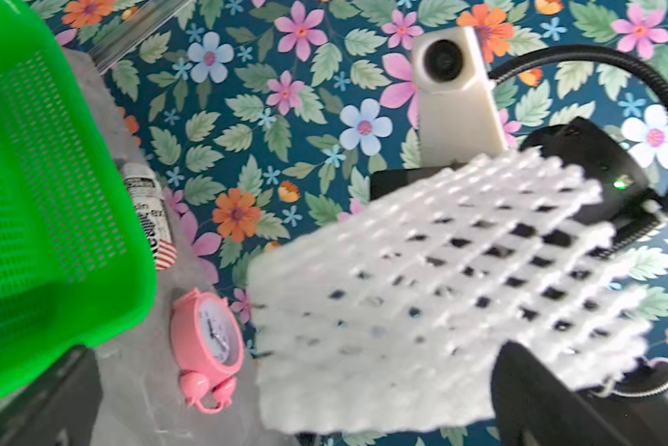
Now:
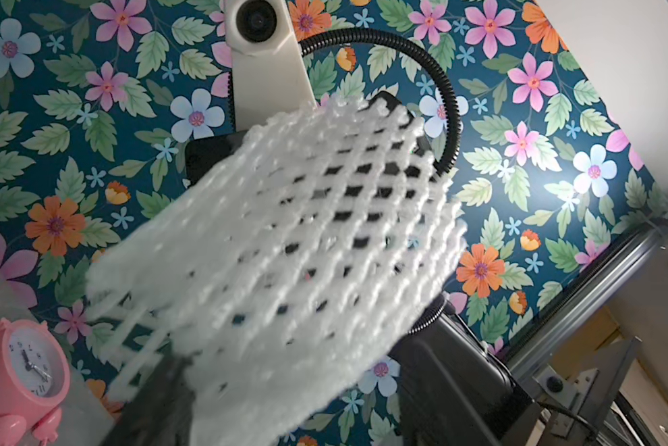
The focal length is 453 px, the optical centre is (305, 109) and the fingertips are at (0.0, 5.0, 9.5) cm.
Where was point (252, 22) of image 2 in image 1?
[439, 62]
